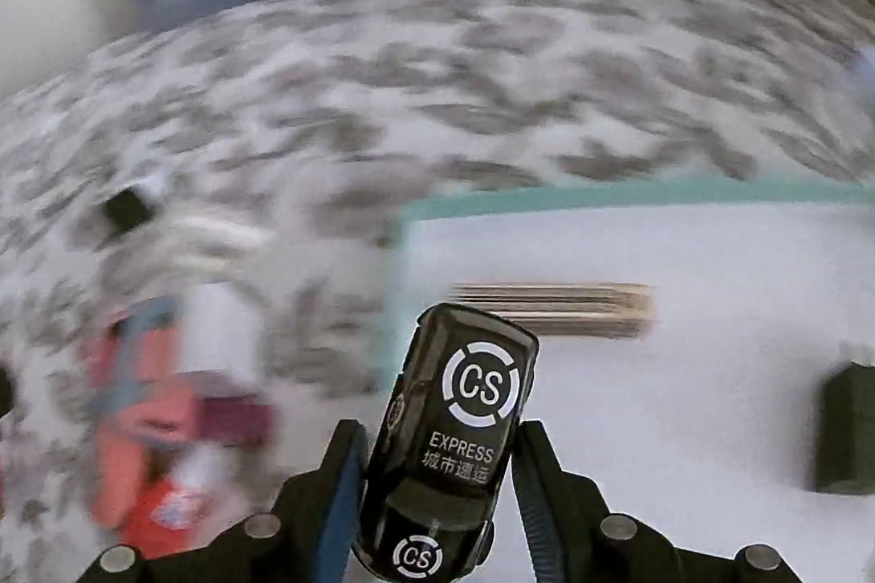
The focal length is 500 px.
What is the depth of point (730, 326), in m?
0.191
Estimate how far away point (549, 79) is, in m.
0.273
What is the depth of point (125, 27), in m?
0.463
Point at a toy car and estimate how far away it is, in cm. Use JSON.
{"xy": [450, 449], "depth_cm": 10.1}
